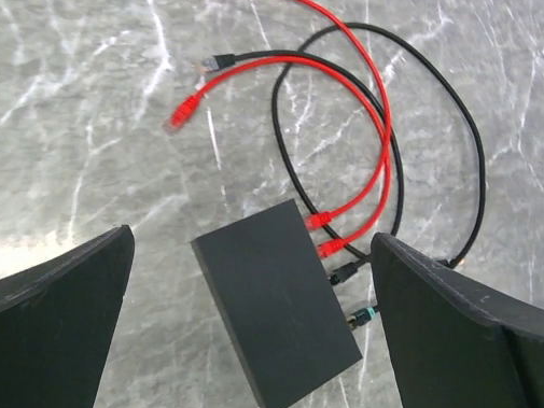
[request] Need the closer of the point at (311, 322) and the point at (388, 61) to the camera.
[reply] the point at (311, 322)
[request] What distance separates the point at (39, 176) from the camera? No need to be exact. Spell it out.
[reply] three hundred thirty-six millimetres
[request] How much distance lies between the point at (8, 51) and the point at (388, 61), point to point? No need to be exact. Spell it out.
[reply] three hundred ninety-six millimetres
